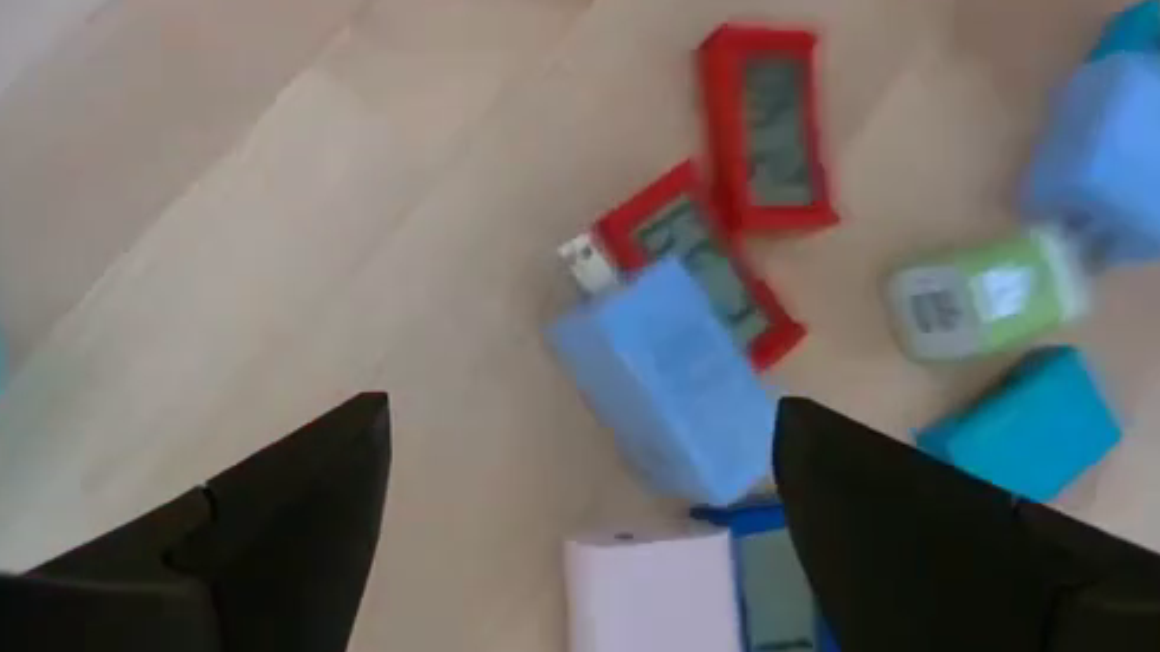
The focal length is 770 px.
Would a 30 mm slot accommodate the blue block widthwise?
Answer: No.
Range to the blue block? Answer in millimetres.
Answer: 176 mm.
